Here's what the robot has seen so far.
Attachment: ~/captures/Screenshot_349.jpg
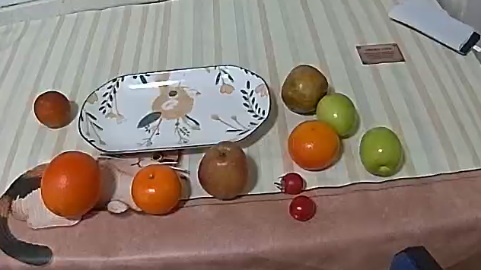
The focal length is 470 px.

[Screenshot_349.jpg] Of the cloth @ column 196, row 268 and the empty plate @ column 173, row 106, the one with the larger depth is the empty plate.
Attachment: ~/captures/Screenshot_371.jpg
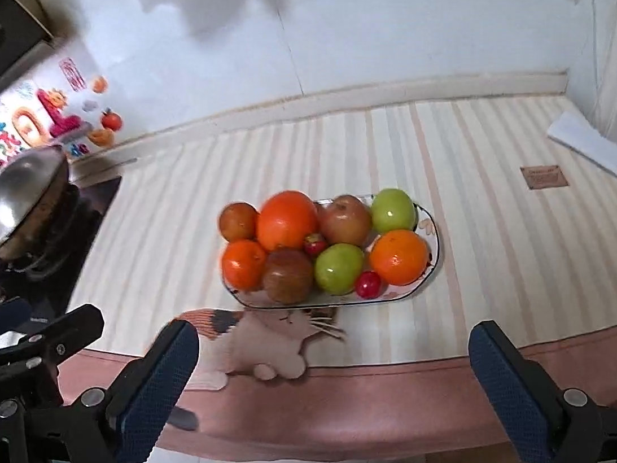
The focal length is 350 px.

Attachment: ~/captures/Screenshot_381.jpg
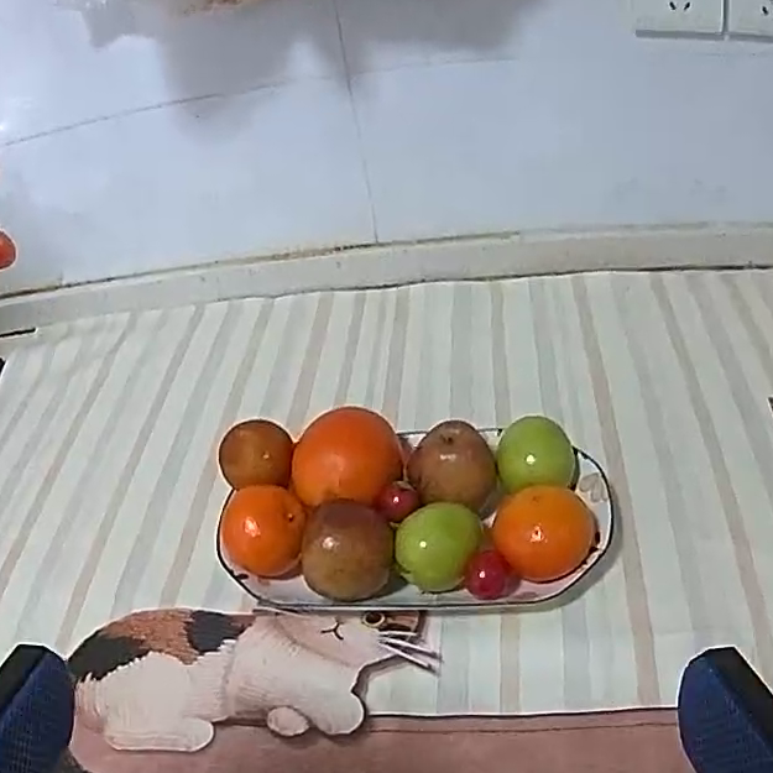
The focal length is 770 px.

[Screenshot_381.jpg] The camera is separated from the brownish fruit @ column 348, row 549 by 45.9 cm.
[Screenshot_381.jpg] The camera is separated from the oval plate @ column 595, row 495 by 51.2 cm.
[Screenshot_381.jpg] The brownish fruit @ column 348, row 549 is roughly 5.6 cm across.
